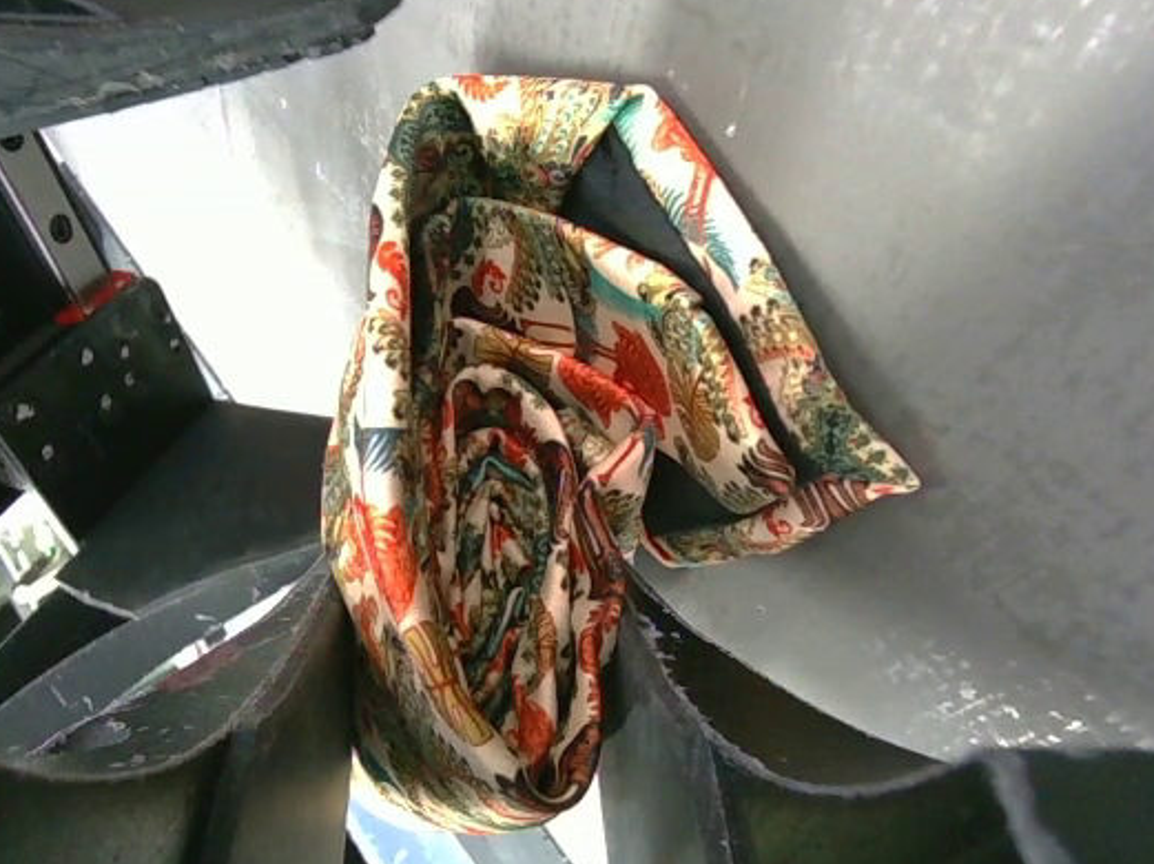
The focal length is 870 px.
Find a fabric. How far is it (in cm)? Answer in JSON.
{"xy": [534, 357], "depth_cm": 12.9}
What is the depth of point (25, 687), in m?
0.162
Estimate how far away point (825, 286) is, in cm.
9.7
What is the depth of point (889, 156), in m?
0.083
